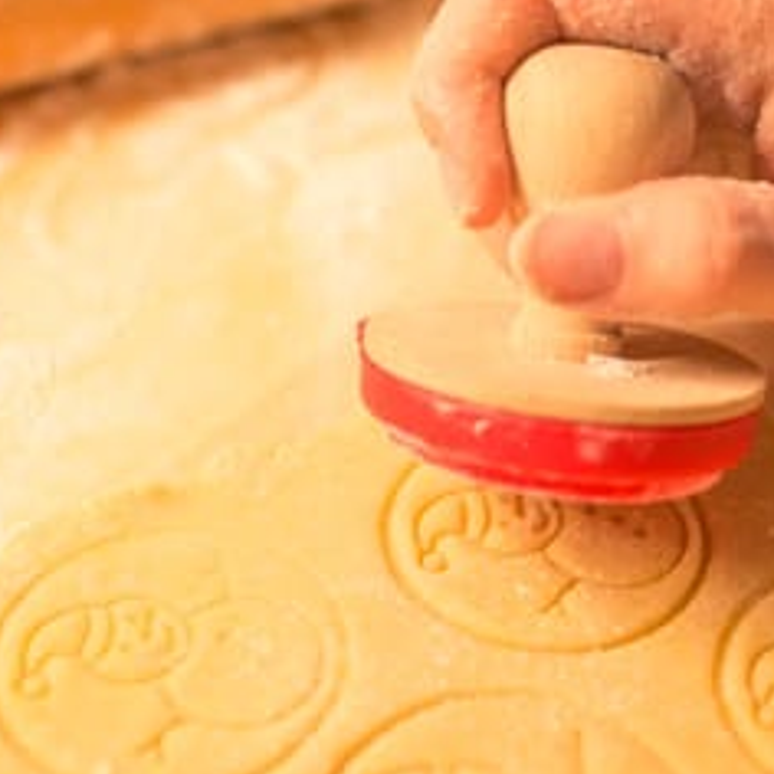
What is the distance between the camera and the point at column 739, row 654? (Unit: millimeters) 423 mm
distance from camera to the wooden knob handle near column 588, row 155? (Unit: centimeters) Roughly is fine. 40 cm
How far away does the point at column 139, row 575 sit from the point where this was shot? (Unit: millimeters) 432 mm
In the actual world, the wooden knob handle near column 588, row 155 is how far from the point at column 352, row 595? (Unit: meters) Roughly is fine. 0.09 m
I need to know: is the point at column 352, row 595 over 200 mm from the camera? yes
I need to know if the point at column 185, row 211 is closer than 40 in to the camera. yes
